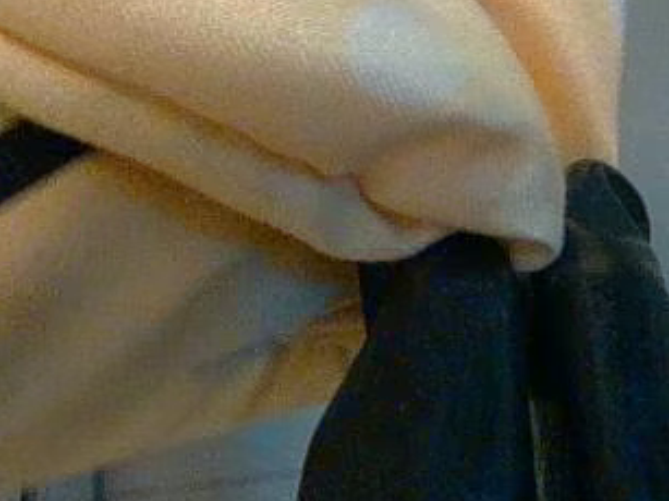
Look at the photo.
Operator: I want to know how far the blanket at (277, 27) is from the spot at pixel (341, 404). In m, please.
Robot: 0.027
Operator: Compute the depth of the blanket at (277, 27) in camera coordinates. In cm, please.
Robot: 5.9
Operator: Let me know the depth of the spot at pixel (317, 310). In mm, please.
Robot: 95
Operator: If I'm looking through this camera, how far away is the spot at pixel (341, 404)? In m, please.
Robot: 0.066
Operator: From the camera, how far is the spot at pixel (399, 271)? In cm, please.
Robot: 7.4
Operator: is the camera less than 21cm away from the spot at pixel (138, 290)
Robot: yes
